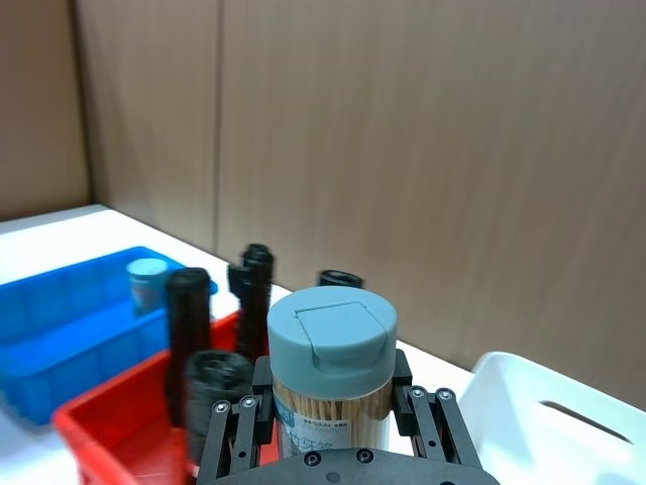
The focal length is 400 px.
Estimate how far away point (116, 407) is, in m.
0.357
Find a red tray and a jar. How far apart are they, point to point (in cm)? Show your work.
Red tray: at (119, 434), depth: about 36.9 cm
Jar: at (333, 333), depth: about 12.6 cm
Difference across the image: about 24.5 cm
Depth difference = 36.9 - 12.6 = 24.3 cm
Distance = sqrt(difference across the image^2 + depth difference^2) = sqrt(24.5^2 + 24.3^2) = 34.5 cm
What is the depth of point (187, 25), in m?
0.636
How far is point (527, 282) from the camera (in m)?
0.473
